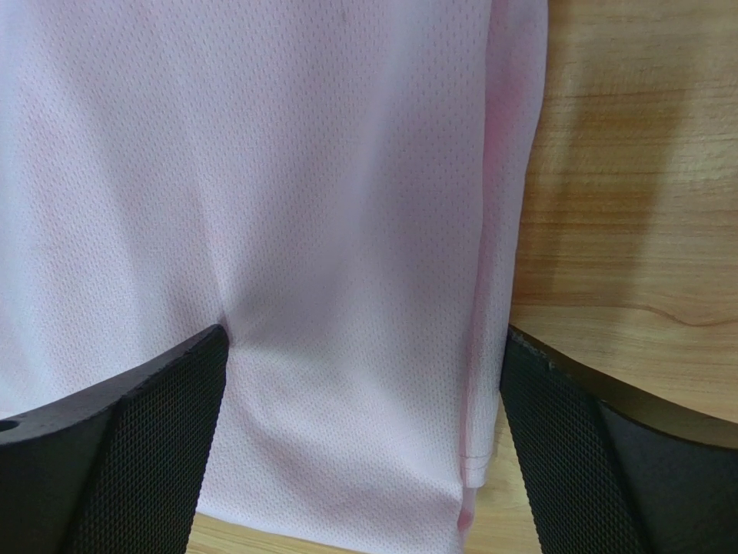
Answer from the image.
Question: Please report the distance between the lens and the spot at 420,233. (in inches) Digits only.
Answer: 5.0

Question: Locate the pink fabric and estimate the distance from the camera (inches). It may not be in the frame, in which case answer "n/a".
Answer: 342,231, 5.2 in

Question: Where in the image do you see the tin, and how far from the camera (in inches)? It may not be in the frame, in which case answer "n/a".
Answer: n/a

